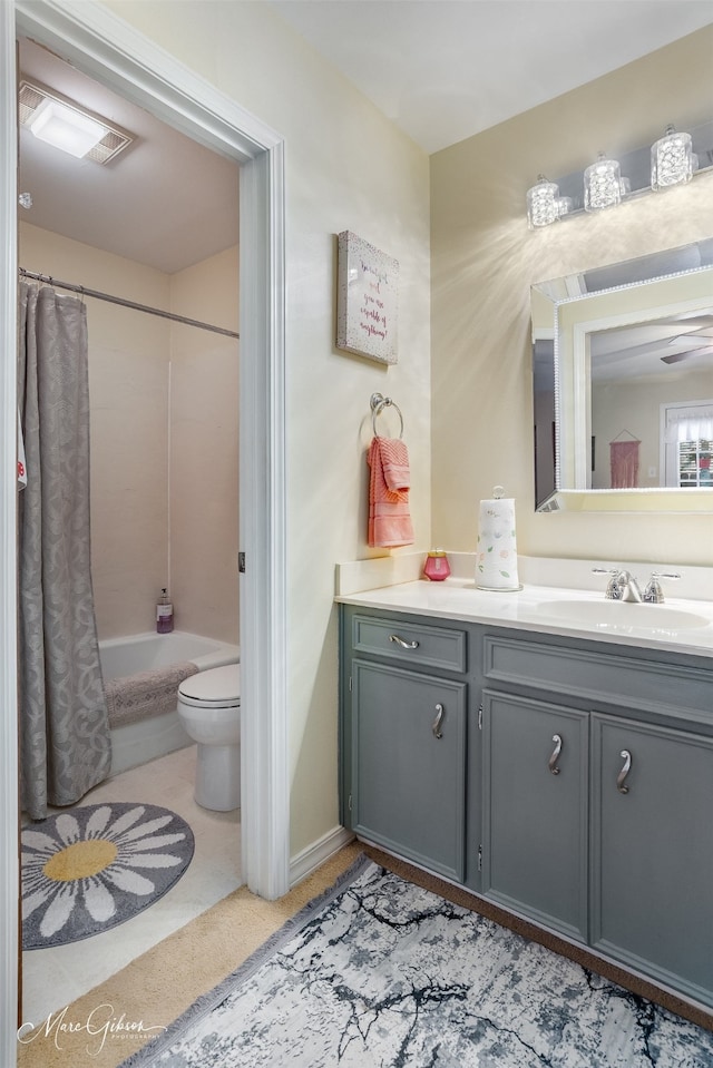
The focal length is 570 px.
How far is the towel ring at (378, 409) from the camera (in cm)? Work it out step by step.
Endpoints: (372, 394), (377, 436)
True size ≈ 15.1 cm
Size in the image = sqrt((377 - 372)^2 + (436 - 394)^2) = 42 px
Distance from the camera = focal length * true size / size in the image = 570 * 15.1 / 42 = 204.9 cm
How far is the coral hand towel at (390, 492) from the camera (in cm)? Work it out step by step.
Endpoints: (388, 438), (388, 549)
True size ≈ 37.9 cm
Size in the image = 549 - 438 = 111 px
Distance from the camera = focal length * true size / size in the image = 570 * 37.9 / 111 = 194.6 cm
